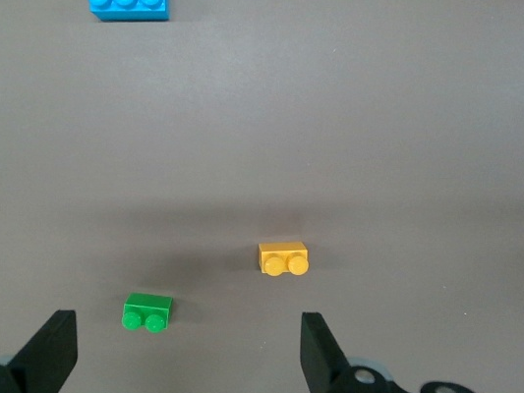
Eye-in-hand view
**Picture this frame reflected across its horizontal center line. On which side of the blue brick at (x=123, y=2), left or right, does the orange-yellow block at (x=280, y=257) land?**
right

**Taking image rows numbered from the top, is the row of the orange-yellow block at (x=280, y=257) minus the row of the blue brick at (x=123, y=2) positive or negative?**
positive

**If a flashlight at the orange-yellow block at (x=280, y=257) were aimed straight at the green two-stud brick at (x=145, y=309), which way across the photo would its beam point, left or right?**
left

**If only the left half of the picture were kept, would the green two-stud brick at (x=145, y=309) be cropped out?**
no

